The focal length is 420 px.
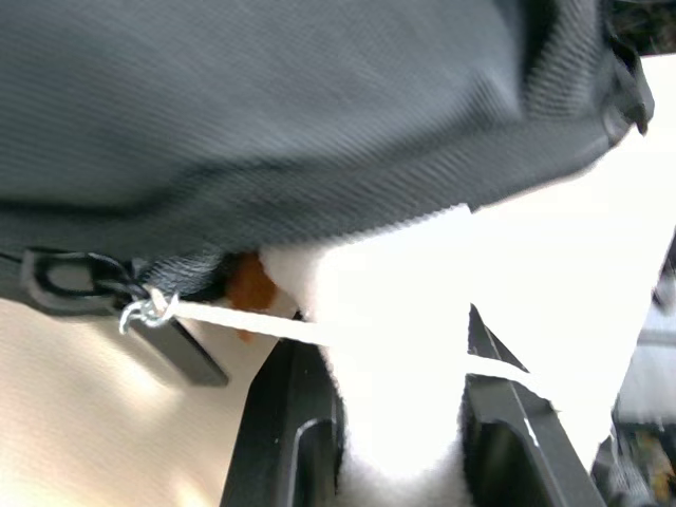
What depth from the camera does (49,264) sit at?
0.208 feet

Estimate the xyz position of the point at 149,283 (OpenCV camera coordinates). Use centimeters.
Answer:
(-3.1, 0.5, 7.0)

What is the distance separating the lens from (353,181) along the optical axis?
0.06 meters

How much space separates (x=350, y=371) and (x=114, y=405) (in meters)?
0.07

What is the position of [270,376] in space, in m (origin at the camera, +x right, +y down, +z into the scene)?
(-0.010, 0.019, 0.063)

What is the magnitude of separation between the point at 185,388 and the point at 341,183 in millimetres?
74

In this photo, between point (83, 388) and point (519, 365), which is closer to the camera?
point (519, 365)

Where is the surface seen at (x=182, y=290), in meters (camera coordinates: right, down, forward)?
(-0.028, 0.007, 0.075)

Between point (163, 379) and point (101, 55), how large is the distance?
0.253ft

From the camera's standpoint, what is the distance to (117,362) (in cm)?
10.1

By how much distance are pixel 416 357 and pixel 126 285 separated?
4.7 cm

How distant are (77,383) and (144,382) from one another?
0.57 inches

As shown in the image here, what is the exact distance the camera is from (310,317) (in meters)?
0.06

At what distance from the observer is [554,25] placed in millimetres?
70

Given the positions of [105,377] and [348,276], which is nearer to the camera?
[348,276]

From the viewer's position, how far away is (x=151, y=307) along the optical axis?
69 mm

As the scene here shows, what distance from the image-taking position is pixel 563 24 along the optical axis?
0.07 m

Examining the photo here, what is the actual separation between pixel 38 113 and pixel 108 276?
0.084ft

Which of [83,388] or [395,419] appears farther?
[83,388]

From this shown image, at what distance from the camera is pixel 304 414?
56 mm

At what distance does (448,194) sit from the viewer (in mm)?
60
